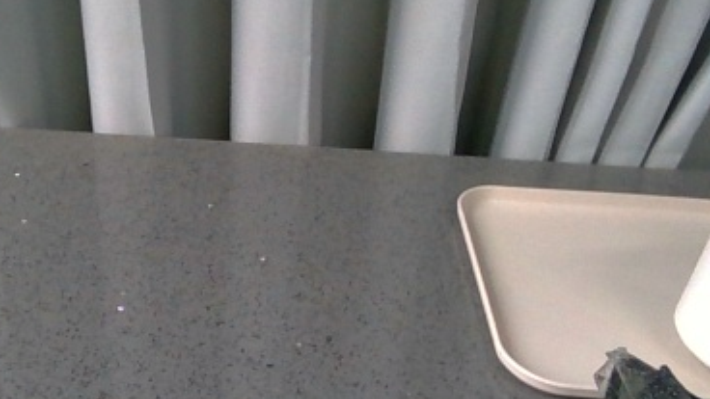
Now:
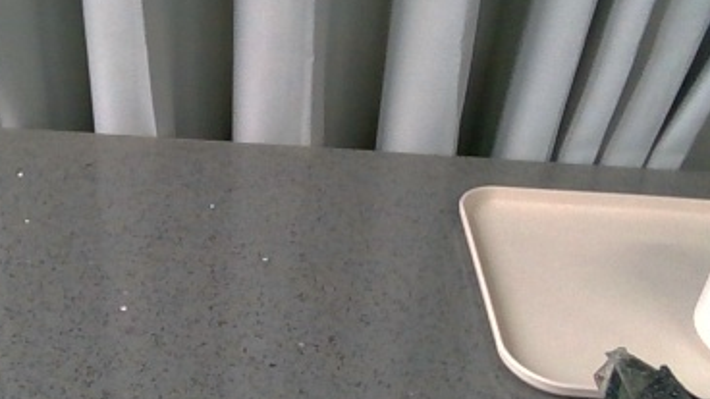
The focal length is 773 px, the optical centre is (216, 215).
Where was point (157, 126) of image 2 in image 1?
[154, 126]
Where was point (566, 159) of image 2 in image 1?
[564, 158]
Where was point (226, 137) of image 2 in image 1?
[224, 137]
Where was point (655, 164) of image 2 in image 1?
[653, 163]
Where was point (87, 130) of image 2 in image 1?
[85, 129]
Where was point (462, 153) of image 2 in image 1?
[459, 152]
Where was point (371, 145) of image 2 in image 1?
[369, 144]
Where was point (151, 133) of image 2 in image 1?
[148, 133]
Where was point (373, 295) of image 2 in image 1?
[371, 295]
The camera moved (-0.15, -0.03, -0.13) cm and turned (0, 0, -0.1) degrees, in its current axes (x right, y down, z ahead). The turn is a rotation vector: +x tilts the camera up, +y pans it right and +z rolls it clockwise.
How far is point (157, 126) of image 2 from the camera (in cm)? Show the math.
In image 1: (154, 126)
Lens distortion: small
With the camera's turn undone = (154, 126) rotated by (0, 0, 0.1) degrees = (154, 126)
Shift in x = 154 - 157 = -3 px, too small to triangulate
Depth ≈ 69.7 cm
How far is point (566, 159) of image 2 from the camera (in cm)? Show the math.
In image 1: (564, 158)
Lens distortion: small
With the camera's turn undone = (564, 158) rotated by (0, 0, 0.1) degrees = (564, 159)
Shift in x = 564 - 566 = -2 px, too small to triangulate
Depth ≈ 67.8 cm
